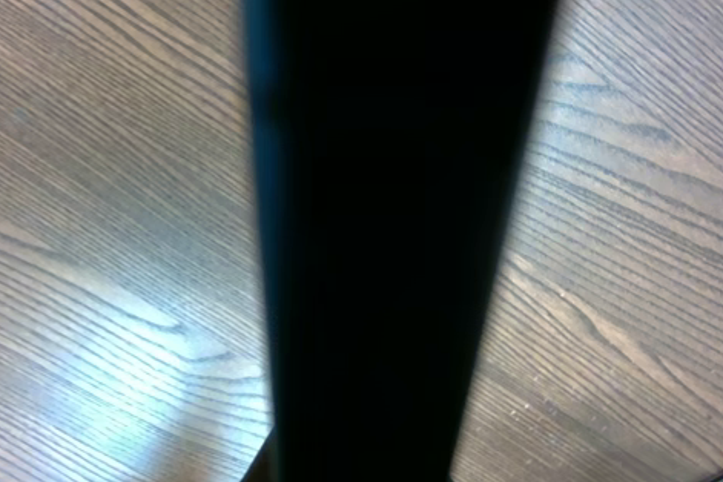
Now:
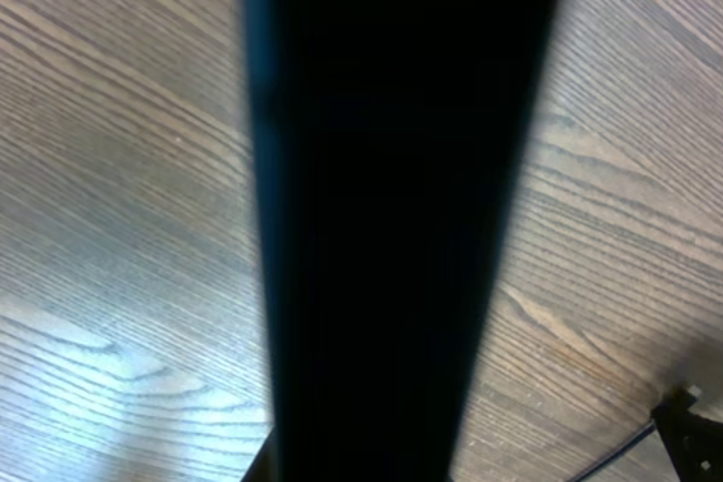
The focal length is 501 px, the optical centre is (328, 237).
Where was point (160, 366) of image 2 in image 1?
[223, 350]
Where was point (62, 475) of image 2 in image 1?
[122, 445]
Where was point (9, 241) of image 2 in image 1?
[94, 217]
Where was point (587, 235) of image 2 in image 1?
[672, 256]
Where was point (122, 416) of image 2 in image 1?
[182, 395]
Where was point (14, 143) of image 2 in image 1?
[106, 123]
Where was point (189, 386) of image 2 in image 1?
[249, 372]
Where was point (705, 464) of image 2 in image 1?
out of view
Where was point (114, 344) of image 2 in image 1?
[181, 325]
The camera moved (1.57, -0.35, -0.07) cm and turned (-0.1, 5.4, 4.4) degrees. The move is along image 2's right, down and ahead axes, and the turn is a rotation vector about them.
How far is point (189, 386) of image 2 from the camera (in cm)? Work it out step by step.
Same point in image 1: (249, 372)
Lens distortion: small
Without the rotation = (249, 372) rotated by (0.1, -5.4, -4.4) degrees = (211, 381)
Disparity in x = 211 - 189 = 22 px
Pixels from centre = 211 - 328 = -117 px
Depth = (focal length × move right - pixels from centre × move ahead) / disparity = (501 × 1.57 - (-117) × (-0.07)) / 22 = (786.57 - 8.19) / 22 = 778.38 / 22 = 35.4 cm
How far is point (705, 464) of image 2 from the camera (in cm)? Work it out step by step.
Same point in image 1: out of view, so can't triangulate
Depth by eye ≈ 34.3 cm
